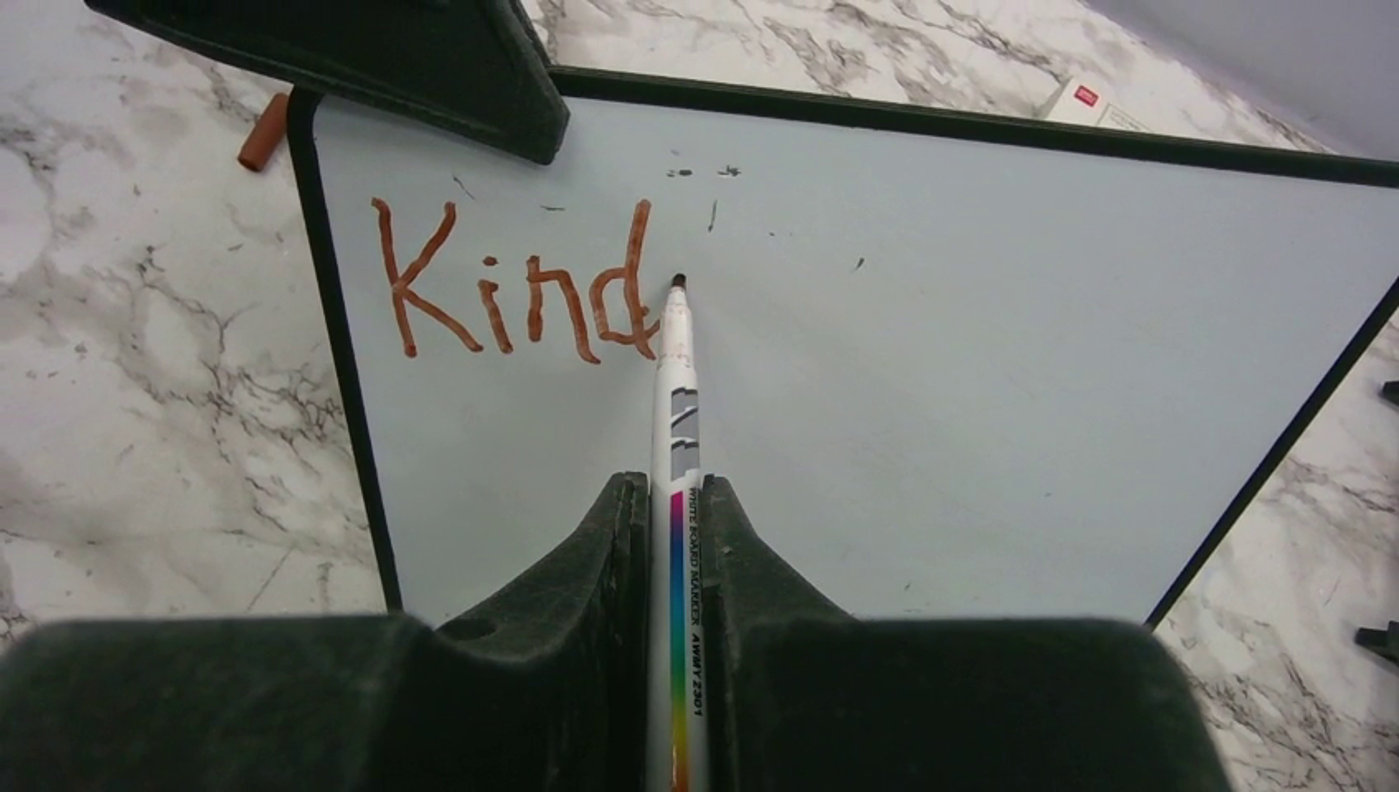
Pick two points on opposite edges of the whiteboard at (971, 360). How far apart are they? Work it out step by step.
Real size ~ 29.7 cm
Edges: (337, 360), (1348, 360)
Size in pixels = 1348 - 337 = 1011 px
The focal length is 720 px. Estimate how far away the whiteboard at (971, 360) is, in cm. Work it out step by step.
Depth = focal length * real size / size in pixels = 720 * 29.7 / 1011 = 21.2 cm
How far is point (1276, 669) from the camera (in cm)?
34.3
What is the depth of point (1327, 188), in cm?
18.2
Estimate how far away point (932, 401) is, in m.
0.216
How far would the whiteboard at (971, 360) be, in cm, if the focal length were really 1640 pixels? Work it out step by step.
Depth = focal length * real size / size in pixels = 1640 * 29.7 / 1011 = 48.2 cm
